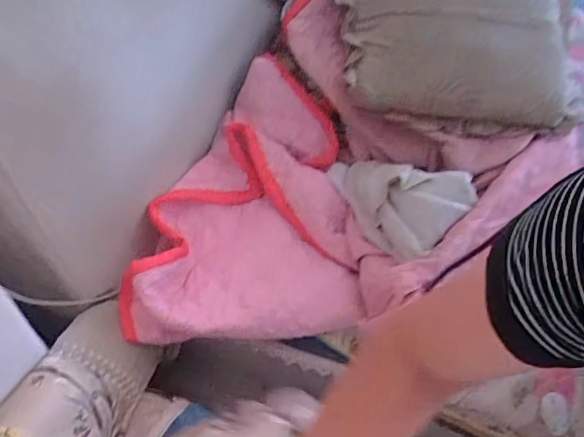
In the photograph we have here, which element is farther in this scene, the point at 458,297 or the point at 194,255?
the point at 194,255

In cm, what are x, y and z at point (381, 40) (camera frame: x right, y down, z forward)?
(14.6, -29.2, 79.9)

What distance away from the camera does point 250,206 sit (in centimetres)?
82.7

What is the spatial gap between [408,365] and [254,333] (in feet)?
1.249

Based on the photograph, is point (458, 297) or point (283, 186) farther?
point (283, 186)

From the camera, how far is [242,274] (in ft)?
2.519

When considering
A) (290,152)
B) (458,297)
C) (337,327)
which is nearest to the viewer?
(458,297)

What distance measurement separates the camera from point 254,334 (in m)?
0.729

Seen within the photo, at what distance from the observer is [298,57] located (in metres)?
0.880

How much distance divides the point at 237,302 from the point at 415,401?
0.395 m

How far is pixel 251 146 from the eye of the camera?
826mm

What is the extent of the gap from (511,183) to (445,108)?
0.152 meters

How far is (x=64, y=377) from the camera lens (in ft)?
2.067

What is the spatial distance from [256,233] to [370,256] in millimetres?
190

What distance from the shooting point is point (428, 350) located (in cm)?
37.8

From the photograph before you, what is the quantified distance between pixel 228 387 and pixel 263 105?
0.542m

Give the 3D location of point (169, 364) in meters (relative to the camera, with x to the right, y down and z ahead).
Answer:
(-0.233, 0.279, 0.927)

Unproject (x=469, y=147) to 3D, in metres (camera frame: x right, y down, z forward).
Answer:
(0.282, -0.113, 0.770)

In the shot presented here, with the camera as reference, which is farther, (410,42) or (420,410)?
(410,42)

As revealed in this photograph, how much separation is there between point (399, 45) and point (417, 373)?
582mm

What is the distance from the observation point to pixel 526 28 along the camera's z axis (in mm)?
754

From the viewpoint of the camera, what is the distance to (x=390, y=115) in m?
0.766

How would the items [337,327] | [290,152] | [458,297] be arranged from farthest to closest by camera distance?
1. [290,152]
2. [337,327]
3. [458,297]
